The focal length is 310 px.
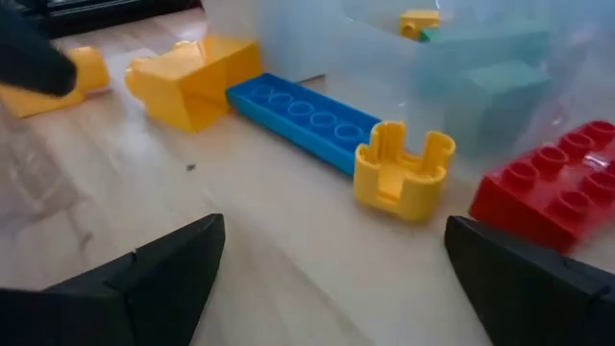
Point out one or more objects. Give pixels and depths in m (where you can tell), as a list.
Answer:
- long blue block (303,121): 0.148 m
- small yellow block (404,172)
- red block (552,192): 0.097 m

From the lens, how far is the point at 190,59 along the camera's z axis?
0.557 feet

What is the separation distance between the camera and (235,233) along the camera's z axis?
0.382 feet

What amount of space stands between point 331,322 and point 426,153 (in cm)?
6.9

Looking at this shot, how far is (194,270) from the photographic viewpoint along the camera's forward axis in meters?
0.09

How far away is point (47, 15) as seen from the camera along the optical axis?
32.3 cm

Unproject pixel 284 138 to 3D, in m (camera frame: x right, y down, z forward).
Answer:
(-0.012, -0.018, 0.160)

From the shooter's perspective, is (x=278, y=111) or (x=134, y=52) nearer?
(x=278, y=111)

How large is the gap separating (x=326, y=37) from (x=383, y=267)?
0.13m

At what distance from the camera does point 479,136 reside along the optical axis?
11.9 centimetres

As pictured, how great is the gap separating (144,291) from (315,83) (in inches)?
6.55

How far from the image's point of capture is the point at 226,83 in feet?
0.58

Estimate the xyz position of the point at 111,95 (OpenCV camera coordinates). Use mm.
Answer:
(-130, -52, 206)

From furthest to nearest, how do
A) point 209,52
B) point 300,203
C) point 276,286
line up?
point 209,52
point 300,203
point 276,286

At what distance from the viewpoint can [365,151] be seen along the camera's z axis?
0.381 feet

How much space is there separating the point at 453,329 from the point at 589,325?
0.03 m

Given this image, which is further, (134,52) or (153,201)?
(134,52)

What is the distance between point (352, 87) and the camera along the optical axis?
17.3 centimetres
